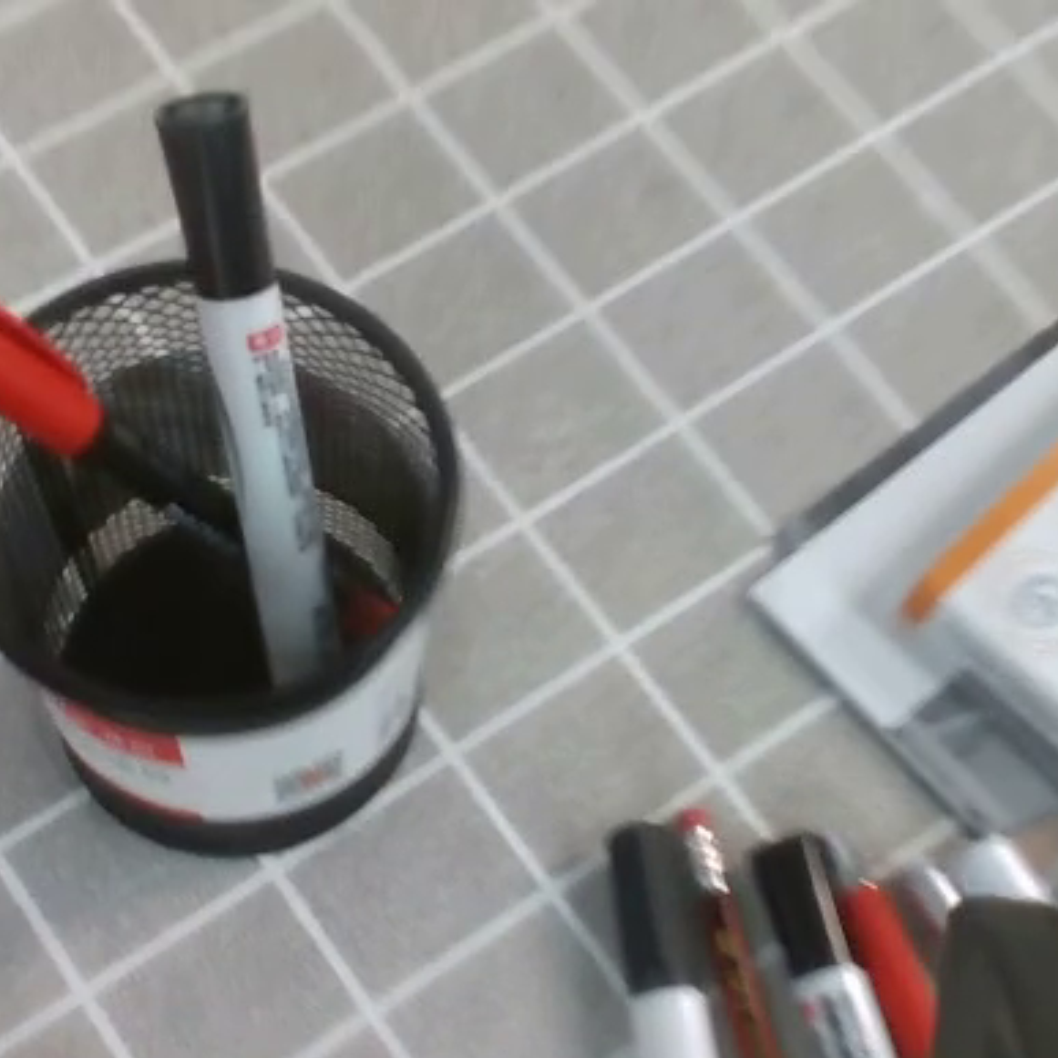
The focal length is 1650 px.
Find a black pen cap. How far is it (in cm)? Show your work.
Location: (206, 148)
Endpoints: (175, 205), (260, 188)
Apparent size = sqrt((260 - 175)^2 + (205 - 188)^2) = 87 px
Actual size ≈ 1.3 cm
Distance = focal length * actual size / apparent size = 1650 * 1.3 / 87 = 24.7 cm
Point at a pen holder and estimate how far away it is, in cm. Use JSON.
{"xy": [110, 594], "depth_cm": 37.2}
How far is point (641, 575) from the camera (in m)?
0.39
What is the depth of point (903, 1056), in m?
0.35
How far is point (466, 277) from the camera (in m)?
0.42
